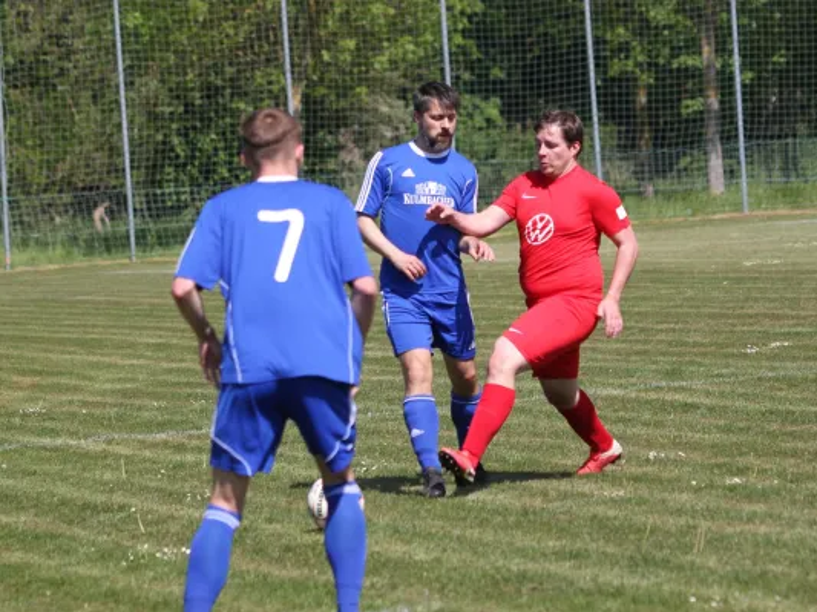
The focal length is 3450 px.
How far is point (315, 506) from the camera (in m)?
14.945
